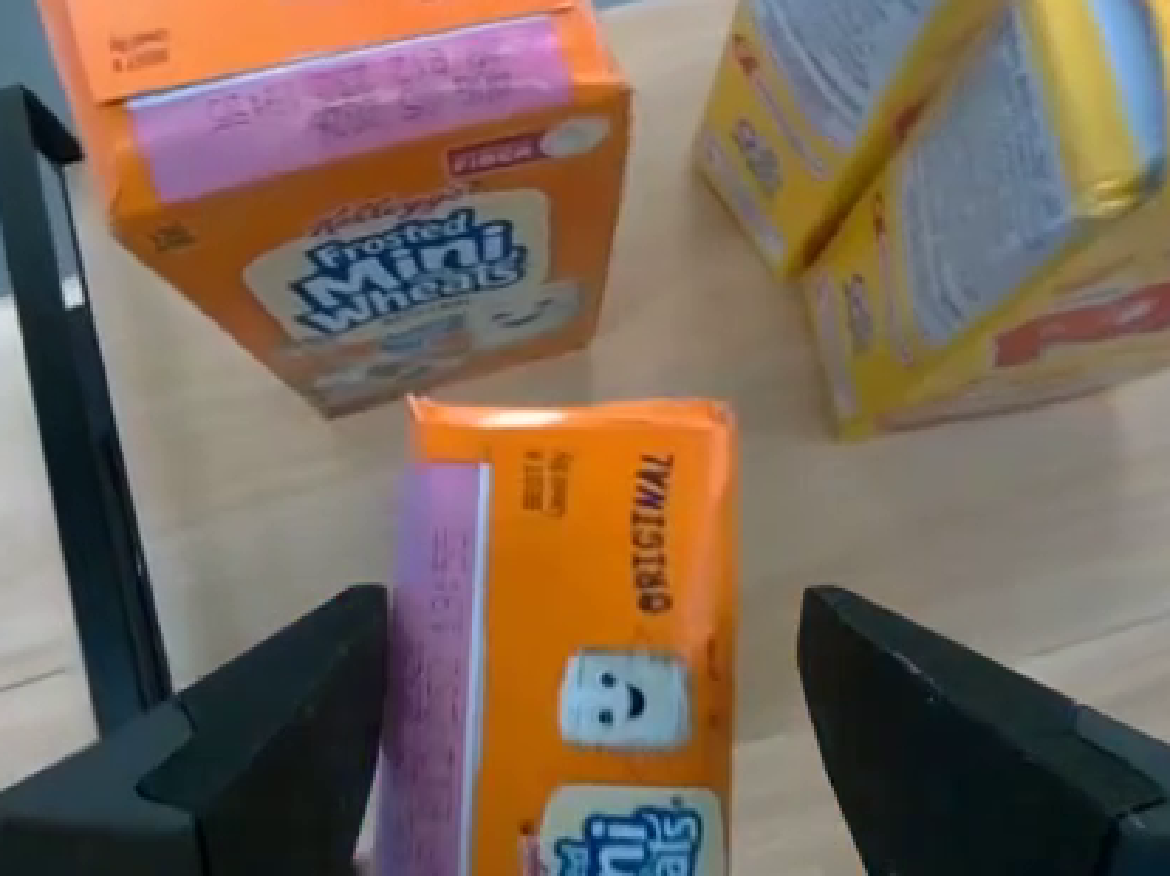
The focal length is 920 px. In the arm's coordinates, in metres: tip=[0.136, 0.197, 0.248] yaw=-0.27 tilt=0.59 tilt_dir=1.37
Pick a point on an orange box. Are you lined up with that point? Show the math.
Orange box: pixel (569, 719)
Spot straight below the gripper: (607, 630)
Offset right in the image ≈ -0.004 m
Offset up in the image ≈ -0.011 m
Image right, in the arm's axes = (cos(yaw), sin(yaw)) = (cos(-0.27), sin(-0.27)) = (0.964, -0.267)
Image up, in the arm's axes = (-sin(yaw), cos(yaw)) = (0.267, 0.964)
Move = offset right · image right + offset up · image up = -0.004 · (0.964, -0.267) + (-0.011) · (0.267, 0.964) = (-0.007, -0.010) m
Goal = tip + move = (0.136, 0.197) + (-0.007, -0.010) = (0.129, 0.187) m
Length of the move = √((-0.007)² + (-0.010)²) = 0.012 m
Lined up (within 0.02 m)? 0.012 < 0.02, so yes
